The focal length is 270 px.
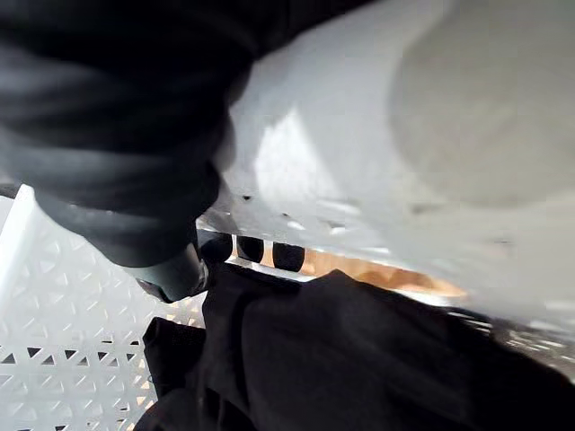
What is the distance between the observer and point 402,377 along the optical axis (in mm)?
89

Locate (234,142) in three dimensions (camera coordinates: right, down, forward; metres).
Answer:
(-0.011, -0.020, 0.065)

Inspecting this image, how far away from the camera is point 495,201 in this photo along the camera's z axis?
0.139 feet

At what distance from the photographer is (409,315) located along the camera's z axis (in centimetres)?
9.6

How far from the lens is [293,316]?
0.108m

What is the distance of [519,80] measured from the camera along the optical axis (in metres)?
0.035

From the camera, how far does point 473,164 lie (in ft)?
0.130

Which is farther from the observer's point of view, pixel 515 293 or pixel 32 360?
pixel 32 360

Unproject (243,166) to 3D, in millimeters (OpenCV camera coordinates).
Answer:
(-10, -15, 68)

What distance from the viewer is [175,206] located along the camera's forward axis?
5.9cm

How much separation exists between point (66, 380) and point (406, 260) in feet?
0.590

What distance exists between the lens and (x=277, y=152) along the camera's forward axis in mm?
59

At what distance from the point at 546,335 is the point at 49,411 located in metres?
0.216

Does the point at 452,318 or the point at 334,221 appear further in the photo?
the point at 452,318

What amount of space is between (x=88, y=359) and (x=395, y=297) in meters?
0.165

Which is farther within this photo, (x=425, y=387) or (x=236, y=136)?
(x=425, y=387)

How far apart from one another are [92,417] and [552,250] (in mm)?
217
